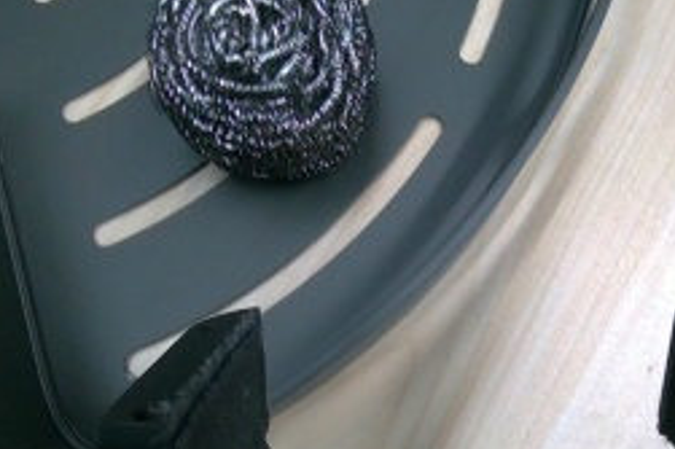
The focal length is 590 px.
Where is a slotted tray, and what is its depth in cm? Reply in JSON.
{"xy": [52, 302], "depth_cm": 17.0}
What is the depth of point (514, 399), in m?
0.171
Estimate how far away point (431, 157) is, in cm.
17.8
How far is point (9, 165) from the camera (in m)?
0.175
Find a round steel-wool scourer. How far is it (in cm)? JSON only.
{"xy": [262, 49], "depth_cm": 13.8}
